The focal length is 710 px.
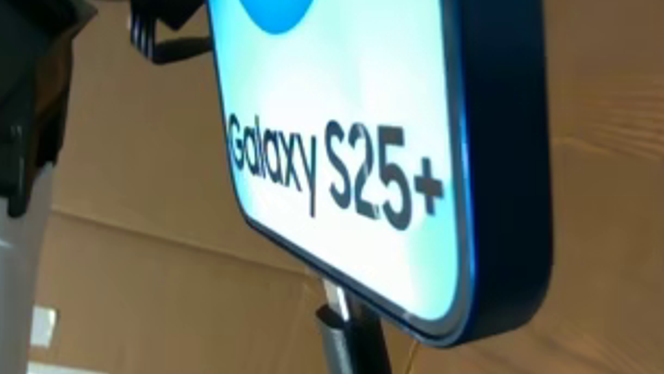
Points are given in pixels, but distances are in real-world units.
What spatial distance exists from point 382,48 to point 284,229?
0.131ft

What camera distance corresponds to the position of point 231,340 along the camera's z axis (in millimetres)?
959

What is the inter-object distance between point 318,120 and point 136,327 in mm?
922

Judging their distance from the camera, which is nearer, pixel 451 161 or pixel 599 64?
pixel 451 161

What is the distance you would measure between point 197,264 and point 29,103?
71.5 centimetres

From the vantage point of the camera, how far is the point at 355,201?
0.231ft

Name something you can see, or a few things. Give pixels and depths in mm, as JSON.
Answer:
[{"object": "charger", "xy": [345, 370], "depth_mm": 88}, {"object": "phone", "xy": [355, 66], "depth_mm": 66}]

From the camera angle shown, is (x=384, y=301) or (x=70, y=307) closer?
(x=384, y=301)

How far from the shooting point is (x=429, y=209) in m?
0.06

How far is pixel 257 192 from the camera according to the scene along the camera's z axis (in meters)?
0.10

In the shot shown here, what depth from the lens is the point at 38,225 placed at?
0.28 m

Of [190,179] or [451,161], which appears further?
[190,179]

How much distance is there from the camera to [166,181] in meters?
0.93

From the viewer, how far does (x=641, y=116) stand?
25.30 inches

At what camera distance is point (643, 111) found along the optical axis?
0.64 meters

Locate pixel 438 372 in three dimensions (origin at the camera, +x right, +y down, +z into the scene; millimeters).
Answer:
(139, 242, 899)

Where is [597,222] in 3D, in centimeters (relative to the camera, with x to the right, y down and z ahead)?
(25.4, 3.4, 66.1)

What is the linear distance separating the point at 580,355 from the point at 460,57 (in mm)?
635
